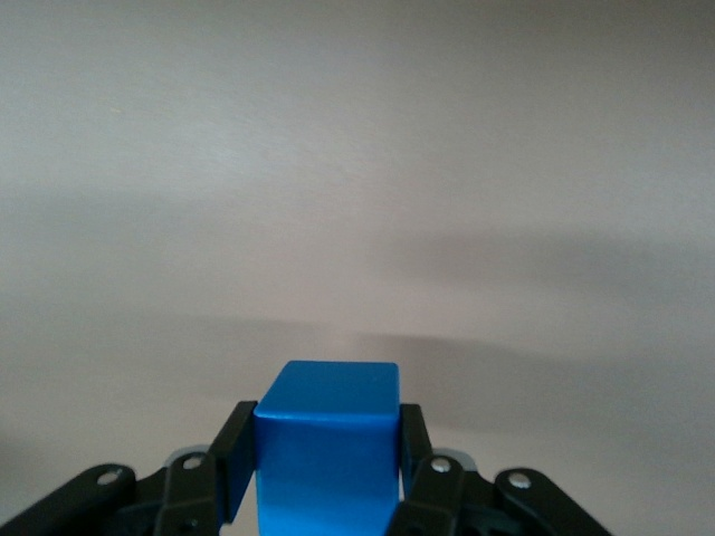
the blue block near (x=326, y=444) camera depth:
13.9 centimetres
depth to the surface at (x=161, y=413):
29.5 centimetres
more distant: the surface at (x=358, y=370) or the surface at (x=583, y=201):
The surface at (x=583, y=201)
